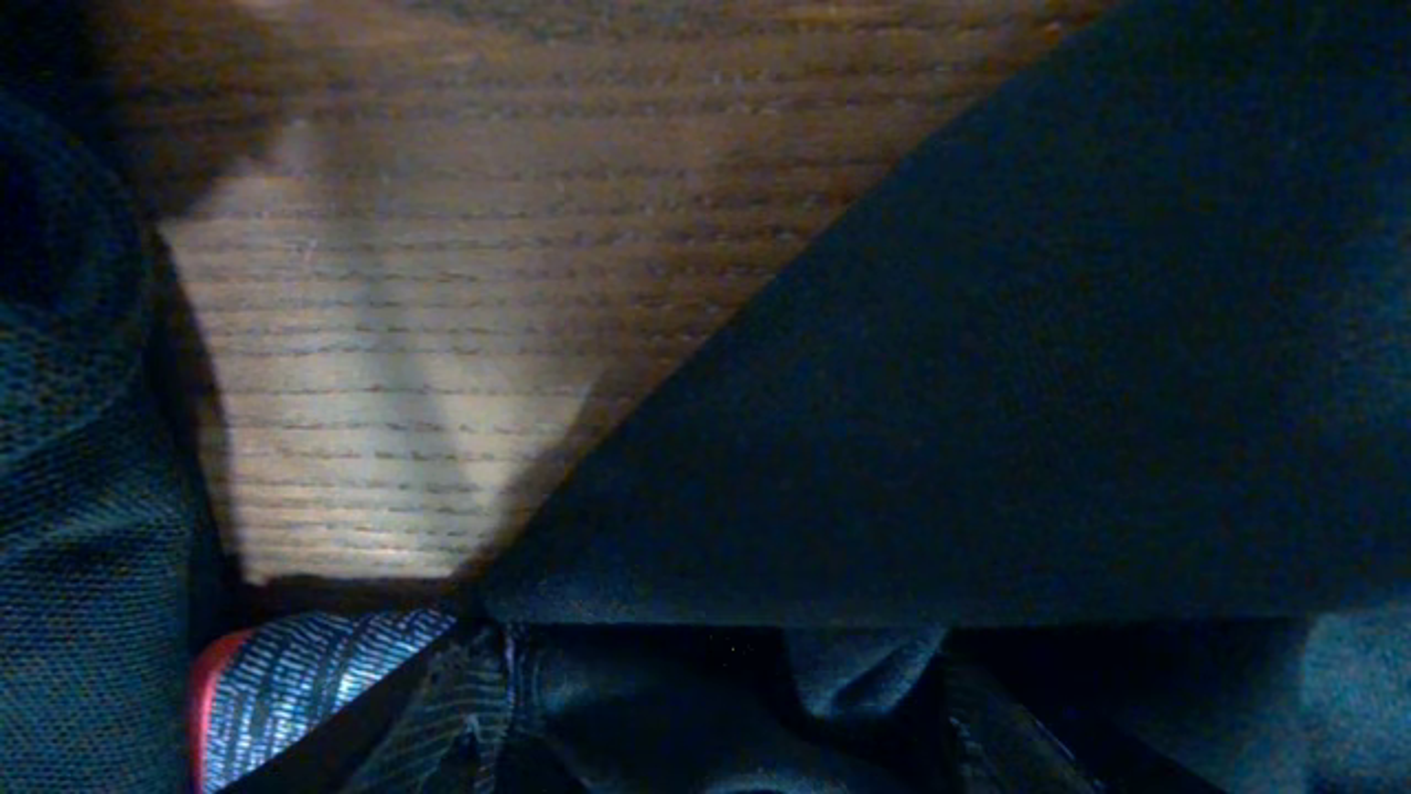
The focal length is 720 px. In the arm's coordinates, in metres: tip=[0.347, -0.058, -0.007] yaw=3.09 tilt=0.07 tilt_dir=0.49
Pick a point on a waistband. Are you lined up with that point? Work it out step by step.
Waistband: at (309, 676)
Spot straight below the gripper: (703, 650)
Gap right in the picture ≈ -0.051 m
Gap up in the picture ≈ -0.001 m
Picture right, in the arm's axes = (cos(yaw), sin(yaw)) = (cos(3.09), sin(3.09)) = (-0.999, 0.052)
Picture up, in the arm's axes = (-sin(yaw), cos(yaw)) = (-0.052, -0.999)
Move = gap right * picture right + gap up * picture up = -0.051 * (-0.999, 0.052) + (-0.001) * (-0.052, -0.999) = (0.051, -0.002) m
New position = tip + move = (0.347, -0.058) + (0.051, -0.002) = (0.398, -0.060) m
Length of the move = sqrt(0.051^2 + (-0.002)^2) = 0.051 m
Lined up (within 0.02 m)? 0.051 >= 0.02, so no
